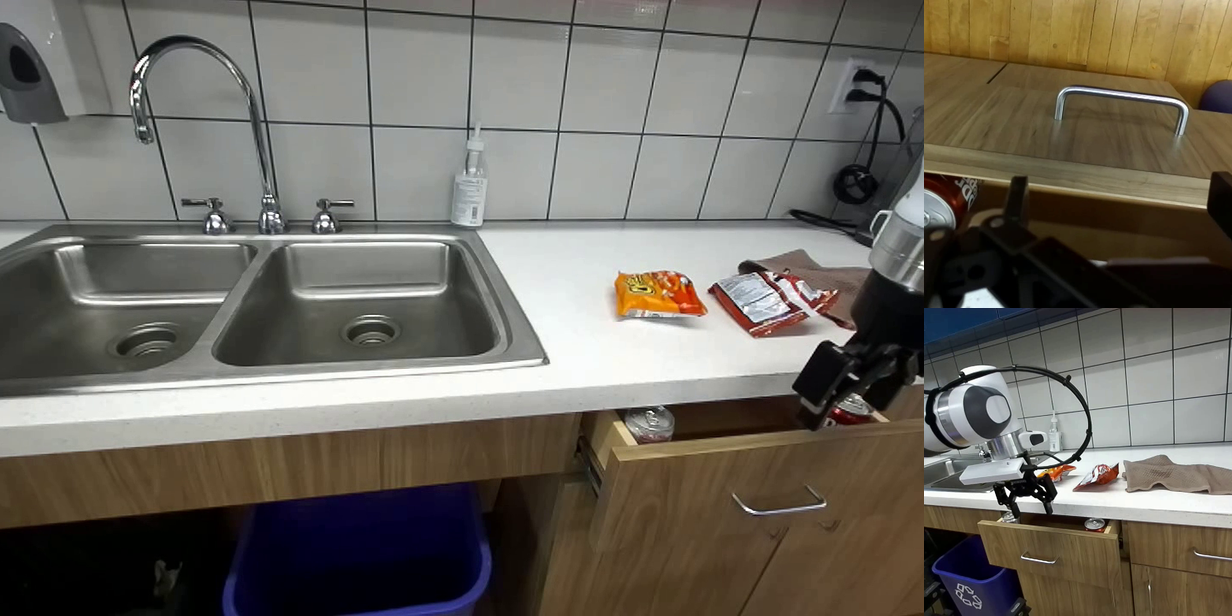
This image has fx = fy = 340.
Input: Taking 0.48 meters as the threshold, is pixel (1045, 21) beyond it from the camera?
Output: Yes.
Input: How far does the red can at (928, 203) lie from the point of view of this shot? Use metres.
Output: 0.232 meters.
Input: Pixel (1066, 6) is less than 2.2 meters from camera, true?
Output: Yes.
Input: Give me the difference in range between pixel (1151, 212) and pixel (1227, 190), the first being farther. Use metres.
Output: 0.222 meters.
